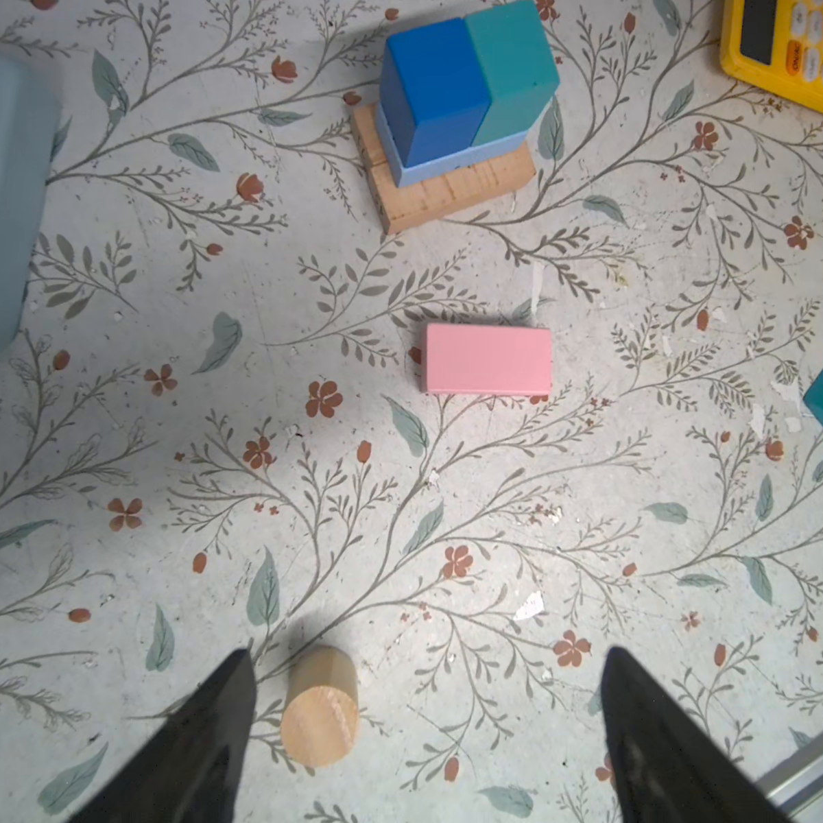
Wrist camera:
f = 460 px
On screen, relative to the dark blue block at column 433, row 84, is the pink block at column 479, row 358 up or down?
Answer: Down
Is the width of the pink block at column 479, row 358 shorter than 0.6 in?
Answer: No
